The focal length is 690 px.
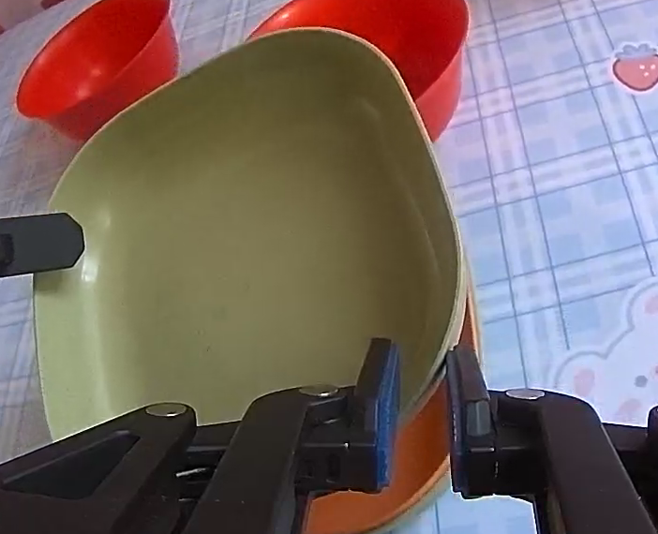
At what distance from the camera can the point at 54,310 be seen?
0.22 meters

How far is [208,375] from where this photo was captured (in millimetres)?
201

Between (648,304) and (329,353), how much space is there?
0.397ft

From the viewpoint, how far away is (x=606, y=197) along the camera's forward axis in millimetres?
261

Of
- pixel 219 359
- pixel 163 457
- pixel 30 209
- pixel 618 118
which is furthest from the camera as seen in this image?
pixel 30 209

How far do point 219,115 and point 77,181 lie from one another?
0.180ft

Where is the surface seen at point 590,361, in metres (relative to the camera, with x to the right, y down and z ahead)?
(0.089, 0.034, 0.230)

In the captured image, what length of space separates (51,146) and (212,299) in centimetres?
31.3

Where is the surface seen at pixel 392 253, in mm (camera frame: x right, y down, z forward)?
(16, -4, 184)

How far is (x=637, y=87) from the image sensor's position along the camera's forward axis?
0.28 meters

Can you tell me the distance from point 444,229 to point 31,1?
0.75m

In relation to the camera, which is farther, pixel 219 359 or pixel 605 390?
pixel 605 390

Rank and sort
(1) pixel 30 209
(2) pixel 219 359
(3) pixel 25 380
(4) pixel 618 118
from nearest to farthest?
(2) pixel 219 359, (4) pixel 618 118, (3) pixel 25 380, (1) pixel 30 209

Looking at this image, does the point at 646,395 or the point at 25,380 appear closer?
the point at 646,395

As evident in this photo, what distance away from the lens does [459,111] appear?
1.044 ft

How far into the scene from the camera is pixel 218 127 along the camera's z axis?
0.723 ft

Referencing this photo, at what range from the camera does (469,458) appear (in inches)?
3.65

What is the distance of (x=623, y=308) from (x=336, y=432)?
0.17 meters

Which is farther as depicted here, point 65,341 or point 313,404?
point 65,341

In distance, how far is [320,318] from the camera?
0.19 metres

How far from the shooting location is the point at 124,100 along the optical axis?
38.8 cm

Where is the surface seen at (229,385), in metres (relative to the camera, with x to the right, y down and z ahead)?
(-0.029, 0.034, 0.197)

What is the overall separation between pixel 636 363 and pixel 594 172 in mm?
86
